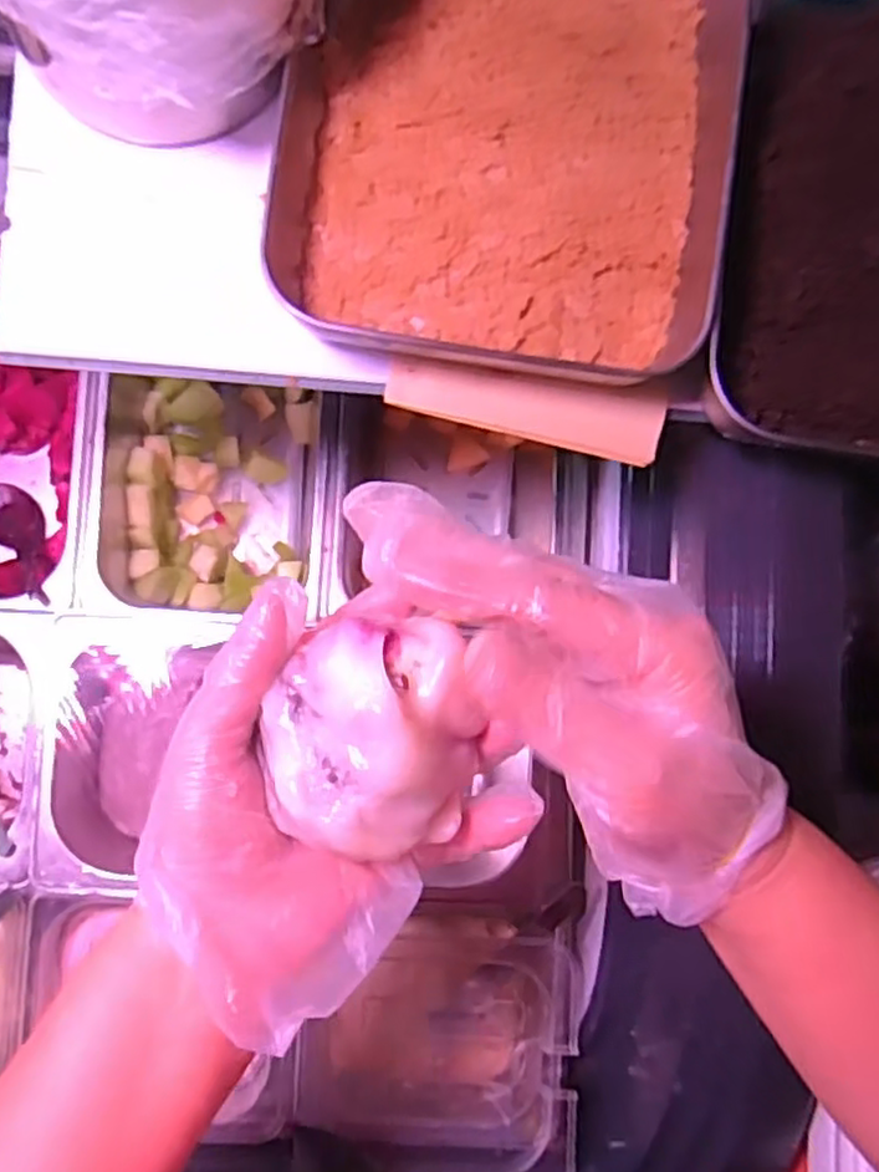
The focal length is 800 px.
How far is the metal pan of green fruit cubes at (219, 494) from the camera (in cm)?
57.4
